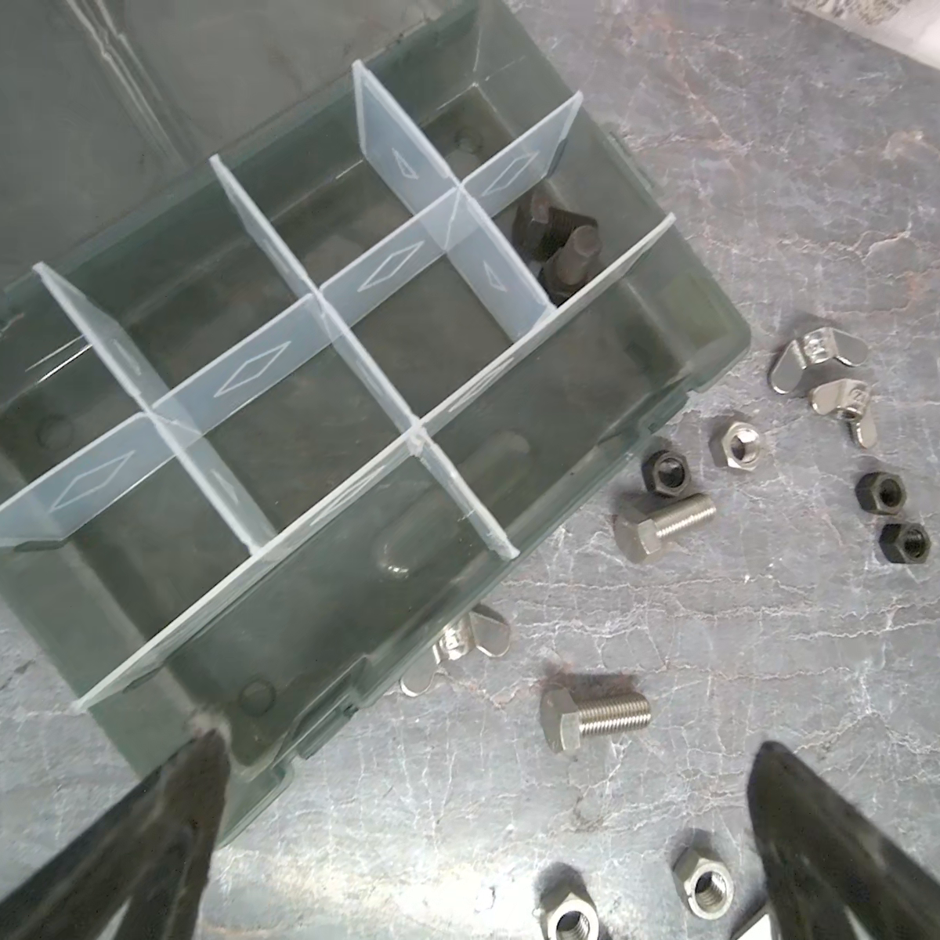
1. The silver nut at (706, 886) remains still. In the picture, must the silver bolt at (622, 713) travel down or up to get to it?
Down.
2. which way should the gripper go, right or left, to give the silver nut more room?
Left.
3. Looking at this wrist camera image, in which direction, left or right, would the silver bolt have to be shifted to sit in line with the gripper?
Left.
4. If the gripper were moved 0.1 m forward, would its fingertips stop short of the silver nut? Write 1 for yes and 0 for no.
0
